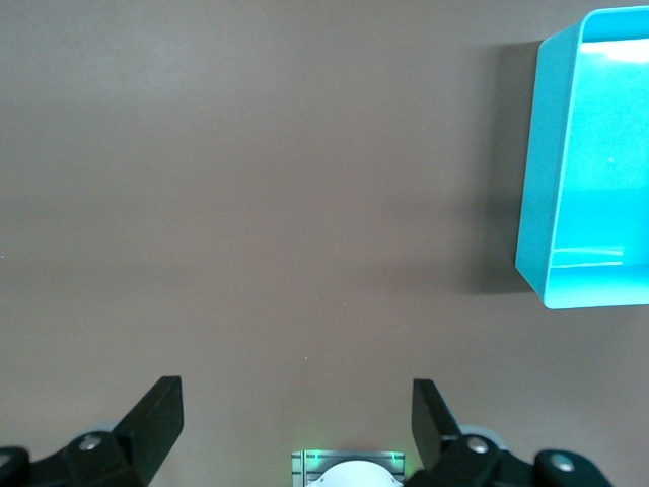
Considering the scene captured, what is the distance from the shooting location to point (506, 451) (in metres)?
0.105

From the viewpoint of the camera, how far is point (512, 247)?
0.557 meters

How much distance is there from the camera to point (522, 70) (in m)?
0.484

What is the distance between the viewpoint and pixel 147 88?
0.491m

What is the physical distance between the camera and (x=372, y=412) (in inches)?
25.48

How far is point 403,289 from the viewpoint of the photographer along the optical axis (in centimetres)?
57.7

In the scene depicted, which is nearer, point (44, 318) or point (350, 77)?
point (350, 77)

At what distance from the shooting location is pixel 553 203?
0.449 meters

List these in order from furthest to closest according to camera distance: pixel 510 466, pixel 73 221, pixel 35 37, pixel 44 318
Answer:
pixel 44 318 → pixel 73 221 → pixel 35 37 → pixel 510 466

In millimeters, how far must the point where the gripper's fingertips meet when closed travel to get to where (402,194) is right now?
407

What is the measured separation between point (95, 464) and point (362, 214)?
18.39 inches

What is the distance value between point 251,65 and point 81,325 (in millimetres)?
461

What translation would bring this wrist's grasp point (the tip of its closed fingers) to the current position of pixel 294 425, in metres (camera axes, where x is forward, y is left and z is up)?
(0.492, 0.044, -0.243)

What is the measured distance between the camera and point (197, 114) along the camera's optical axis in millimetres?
500

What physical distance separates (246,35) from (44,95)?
271mm

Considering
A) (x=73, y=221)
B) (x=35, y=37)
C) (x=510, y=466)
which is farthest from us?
(x=73, y=221)

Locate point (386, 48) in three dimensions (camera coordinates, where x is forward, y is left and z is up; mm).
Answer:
(476, -73, 240)

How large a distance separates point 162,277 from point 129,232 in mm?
78

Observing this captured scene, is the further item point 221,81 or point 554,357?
point 554,357

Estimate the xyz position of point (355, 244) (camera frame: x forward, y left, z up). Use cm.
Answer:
(55.5, -4.0, 0.1)

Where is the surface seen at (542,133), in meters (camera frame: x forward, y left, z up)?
(0.472, -0.261, 0.135)

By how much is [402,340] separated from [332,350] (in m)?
0.109

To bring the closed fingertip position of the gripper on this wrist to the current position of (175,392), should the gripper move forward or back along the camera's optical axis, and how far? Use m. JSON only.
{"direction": "back", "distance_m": 0.020}

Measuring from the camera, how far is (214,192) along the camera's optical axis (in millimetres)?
532

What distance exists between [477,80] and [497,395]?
1.585 ft

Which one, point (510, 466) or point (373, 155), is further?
point (373, 155)

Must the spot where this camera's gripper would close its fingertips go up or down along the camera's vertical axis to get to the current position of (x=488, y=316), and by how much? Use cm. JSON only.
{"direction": "down", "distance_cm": 4.8}
